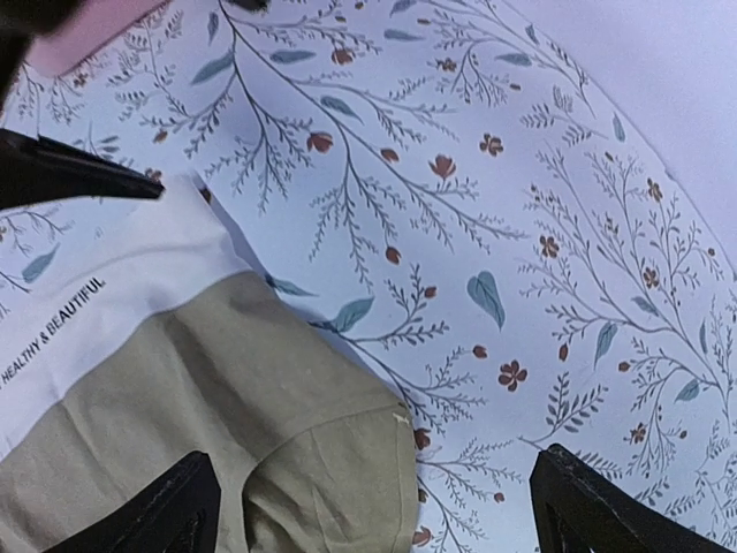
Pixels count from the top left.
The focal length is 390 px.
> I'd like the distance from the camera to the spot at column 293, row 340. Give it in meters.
0.191 m
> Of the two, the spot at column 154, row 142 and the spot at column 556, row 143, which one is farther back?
the spot at column 556, row 143
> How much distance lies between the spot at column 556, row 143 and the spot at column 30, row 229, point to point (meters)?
0.359 m
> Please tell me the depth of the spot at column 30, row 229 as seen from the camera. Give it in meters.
0.186 m
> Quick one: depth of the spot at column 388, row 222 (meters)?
0.212 m
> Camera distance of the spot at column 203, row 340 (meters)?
0.186 m
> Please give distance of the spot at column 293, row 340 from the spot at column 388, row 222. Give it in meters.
0.081 m
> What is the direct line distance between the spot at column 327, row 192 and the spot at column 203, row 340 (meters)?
0.103 m
